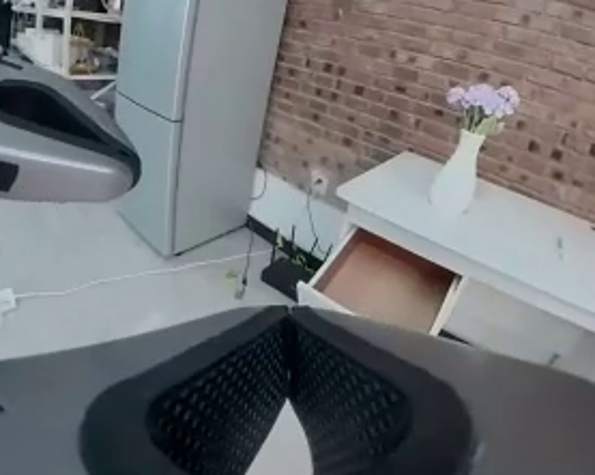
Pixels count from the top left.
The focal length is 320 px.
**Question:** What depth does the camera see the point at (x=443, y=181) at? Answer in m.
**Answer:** Maybe 0.76 meters.

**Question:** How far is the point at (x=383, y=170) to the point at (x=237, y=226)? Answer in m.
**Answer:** My estimate is 1.10 meters.

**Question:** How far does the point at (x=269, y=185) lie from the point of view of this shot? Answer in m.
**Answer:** Estimated at 1.75 meters.

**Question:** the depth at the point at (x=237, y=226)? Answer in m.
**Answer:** Roughly 1.87 meters from the viewpoint.

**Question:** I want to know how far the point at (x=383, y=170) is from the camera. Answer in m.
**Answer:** I'd estimate 0.96 meters.

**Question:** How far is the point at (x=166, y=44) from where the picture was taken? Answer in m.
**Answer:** 1.01 meters.

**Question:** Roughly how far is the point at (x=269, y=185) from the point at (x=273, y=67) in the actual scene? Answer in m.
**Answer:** About 0.63 meters apart.

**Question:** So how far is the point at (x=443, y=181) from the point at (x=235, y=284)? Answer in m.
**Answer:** My estimate is 1.06 meters.

